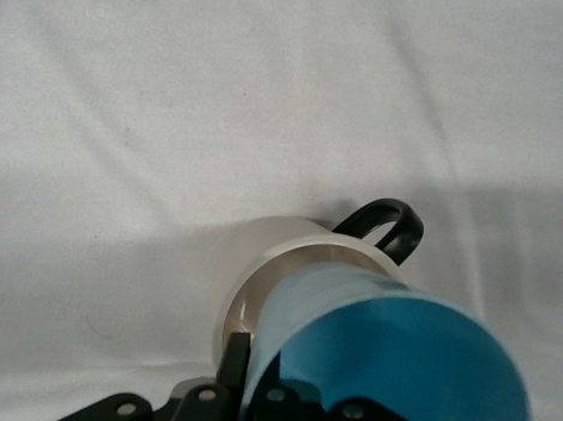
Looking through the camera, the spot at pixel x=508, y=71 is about 295 mm away.
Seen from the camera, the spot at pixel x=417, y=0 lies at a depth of 278 mm.
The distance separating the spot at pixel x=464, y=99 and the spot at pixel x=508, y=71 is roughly 36 mm.
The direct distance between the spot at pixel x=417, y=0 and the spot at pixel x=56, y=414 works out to 328 mm.
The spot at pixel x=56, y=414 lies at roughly 271 mm from the camera.
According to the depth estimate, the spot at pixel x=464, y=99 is 292 mm from the camera.
